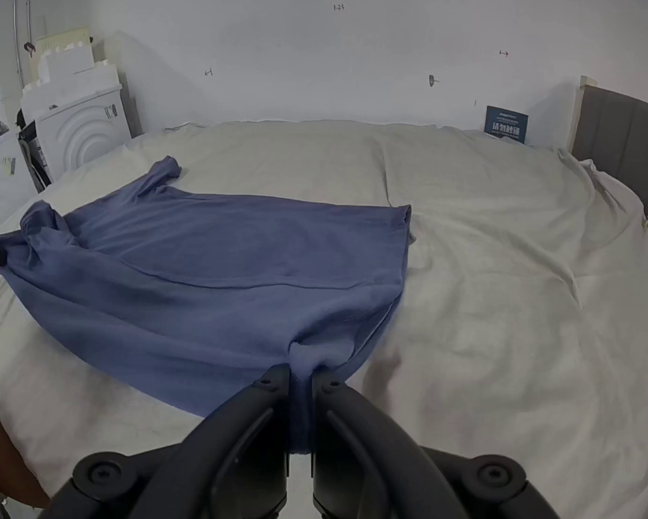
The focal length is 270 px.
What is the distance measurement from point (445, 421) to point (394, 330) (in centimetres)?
8.8

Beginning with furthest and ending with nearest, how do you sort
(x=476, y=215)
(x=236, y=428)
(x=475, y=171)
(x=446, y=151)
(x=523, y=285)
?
(x=446, y=151) → (x=475, y=171) → (x=476, y=215) → (x=523, y=285) → (x=236, y=428)

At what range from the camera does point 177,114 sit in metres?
1.159

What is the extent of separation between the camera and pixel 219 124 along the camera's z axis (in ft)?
3.150

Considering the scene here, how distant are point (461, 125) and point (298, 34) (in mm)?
721

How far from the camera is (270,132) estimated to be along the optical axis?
0.757 m

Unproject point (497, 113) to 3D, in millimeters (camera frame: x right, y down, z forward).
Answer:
(659, -534, 766)

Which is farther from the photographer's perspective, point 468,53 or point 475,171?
point 468,53

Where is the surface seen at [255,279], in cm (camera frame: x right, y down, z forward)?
(-6.3, 1.9, 24.0)

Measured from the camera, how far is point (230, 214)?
12.79 inches

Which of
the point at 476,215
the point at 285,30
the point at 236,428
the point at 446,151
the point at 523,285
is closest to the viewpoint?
the point at 236,428

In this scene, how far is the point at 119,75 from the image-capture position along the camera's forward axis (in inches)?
41.69

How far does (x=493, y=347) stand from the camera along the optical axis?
0.197m

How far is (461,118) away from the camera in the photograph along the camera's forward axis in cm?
83.1

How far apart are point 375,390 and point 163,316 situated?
7.19 inches

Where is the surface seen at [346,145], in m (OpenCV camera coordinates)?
(0.058, -0.269, 0.595)

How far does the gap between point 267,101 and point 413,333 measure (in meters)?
1.131

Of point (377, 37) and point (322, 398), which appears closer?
point (322, 398)

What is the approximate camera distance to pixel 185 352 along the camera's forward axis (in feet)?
0.544

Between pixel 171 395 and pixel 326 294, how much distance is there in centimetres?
14.8

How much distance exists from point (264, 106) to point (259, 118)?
0.207 ft

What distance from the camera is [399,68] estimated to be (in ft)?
2.587

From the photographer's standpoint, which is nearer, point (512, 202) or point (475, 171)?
point (512, 202)
